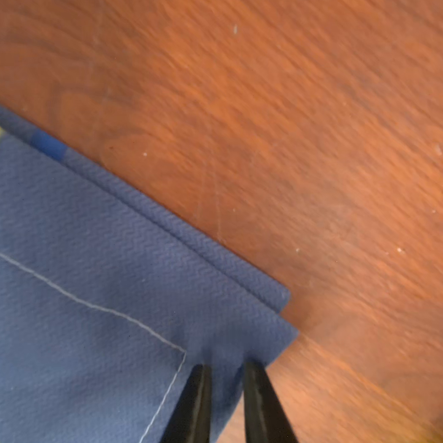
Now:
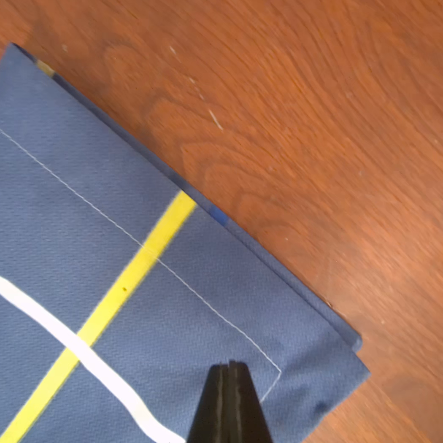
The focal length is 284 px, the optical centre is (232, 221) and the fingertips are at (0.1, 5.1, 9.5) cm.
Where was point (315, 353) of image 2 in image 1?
[228, 325]
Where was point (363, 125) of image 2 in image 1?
out of view
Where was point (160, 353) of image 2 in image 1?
[4, 369]
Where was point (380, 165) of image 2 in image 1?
[264, 13]
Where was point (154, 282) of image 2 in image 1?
out of view
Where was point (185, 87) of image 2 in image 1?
out of view
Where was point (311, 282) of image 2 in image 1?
[195, 214]
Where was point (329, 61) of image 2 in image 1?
out of view
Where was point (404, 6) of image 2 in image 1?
out of view
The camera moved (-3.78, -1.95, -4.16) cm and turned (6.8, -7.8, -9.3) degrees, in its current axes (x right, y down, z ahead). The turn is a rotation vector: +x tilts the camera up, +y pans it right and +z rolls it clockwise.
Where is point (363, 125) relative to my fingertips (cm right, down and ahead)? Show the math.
Match in image 1: out of view, so can't triangulate
Estimated depth ≈ 12.6 cm
Right of the camera ≈ 5.8 cm
Down from the camera ≈ -4.0 cm
Offset = (right, down, depth) − fingertips = (5.8, -4.0, 12.6) − (0.1, 5.1, 9.5) = (5.7, -9.1, 3.1) cm
Would closing now pinch that exact spot? no
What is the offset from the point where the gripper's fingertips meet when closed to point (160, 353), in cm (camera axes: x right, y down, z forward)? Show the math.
Match in image 1: (4, 369)
Lens distortion: small
With the camera's turn undone = (4, 369) rotated by (-6.8, 7.8, 9.3) degrees = (29, 362)
Disparity in x = 29 − 160 = -131 px
Pixels from centre = 29 − 232 = -203 px
Depth = (focal length × move right − pixels from centre × move ahead) ÷ disparity = (284 × (-3.78) − (-203) × (-4.16)) ÷ (-131) = (-1073.52 − 844.48) ÷ (-131) = -1918 ÷ (-131) = 14.6 cm
Right of the camera ≈ -3.7 cm
Down from the camera ≈ 6.3 cm
Offset = (right, down, depth) − fingertips = (-3.7, 6.3, 14.6) − (0.1, 5.1, 9.5) = (-3.8, 1.2, 5.1) cm
Would closing now pinch that exact spot? no
